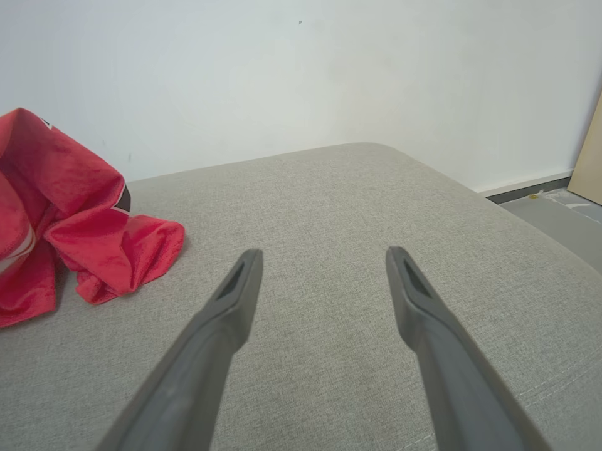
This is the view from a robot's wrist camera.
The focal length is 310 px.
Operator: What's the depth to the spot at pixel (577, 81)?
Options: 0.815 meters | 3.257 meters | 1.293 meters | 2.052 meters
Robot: 0.815 meters
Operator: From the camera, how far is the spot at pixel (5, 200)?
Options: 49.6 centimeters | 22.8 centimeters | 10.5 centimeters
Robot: 22.8 centimeters
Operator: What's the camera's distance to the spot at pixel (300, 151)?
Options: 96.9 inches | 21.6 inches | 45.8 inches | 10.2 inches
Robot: 21.6 inches
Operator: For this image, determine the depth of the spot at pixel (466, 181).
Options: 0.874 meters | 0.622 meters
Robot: 0.874 meters
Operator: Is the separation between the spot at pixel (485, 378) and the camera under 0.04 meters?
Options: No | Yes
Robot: No
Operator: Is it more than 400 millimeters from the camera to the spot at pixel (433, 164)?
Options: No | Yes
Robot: Yes
